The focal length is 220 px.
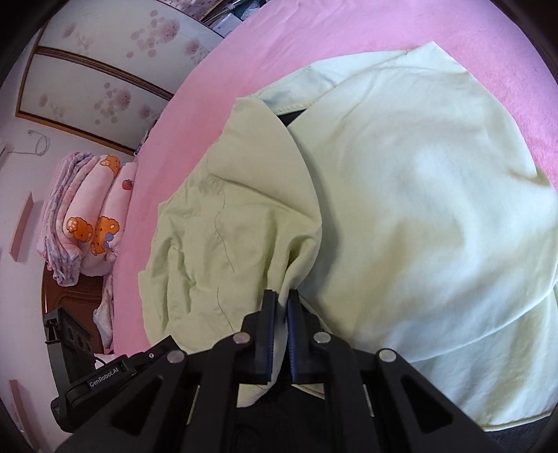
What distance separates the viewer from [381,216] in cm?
11.5

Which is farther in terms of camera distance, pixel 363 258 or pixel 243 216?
pixel 243 216

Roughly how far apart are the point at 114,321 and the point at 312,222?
1059 millimetres

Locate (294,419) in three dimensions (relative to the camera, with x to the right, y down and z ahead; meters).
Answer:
(0.011, 0.137, 0.120)

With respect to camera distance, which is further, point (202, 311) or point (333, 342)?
point (202, 311)

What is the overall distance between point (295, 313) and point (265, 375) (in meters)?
0.04

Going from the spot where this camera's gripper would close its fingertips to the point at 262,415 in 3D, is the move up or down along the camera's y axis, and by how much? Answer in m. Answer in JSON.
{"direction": "down", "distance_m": 0.116}

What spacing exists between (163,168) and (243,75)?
35.8cm

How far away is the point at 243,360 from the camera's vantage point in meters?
0.07

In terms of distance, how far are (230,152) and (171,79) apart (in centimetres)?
199.5

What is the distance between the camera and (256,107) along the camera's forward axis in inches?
7.15

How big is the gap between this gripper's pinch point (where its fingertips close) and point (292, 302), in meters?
0.02

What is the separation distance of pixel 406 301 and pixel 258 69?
1.356ft

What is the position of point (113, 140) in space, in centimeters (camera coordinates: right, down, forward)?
(-178.9, -106.1, 158.8)

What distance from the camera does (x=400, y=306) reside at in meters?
0.10

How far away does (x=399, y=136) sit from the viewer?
4.38 inches

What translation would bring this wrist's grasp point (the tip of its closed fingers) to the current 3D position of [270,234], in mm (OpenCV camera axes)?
(-8, -40, 28)

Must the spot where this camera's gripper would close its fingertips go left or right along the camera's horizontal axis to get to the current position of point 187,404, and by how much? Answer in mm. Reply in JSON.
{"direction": "left", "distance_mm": 33}

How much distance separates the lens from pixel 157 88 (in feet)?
4.42

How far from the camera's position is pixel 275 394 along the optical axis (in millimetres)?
139

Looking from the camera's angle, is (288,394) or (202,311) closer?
(288,394)

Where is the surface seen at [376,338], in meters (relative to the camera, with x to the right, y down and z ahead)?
(0.054, 0.056, 0.103)

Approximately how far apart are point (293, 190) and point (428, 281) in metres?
0.11

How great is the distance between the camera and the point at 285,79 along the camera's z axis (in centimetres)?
18.9

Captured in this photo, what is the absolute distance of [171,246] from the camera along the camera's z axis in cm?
27.2

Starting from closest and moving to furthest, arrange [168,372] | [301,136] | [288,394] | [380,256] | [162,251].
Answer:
[168,372]
[380,256]
[288,394]
[301,136]
[162,251]

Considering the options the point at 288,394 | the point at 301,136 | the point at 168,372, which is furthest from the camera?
the point at 301,136
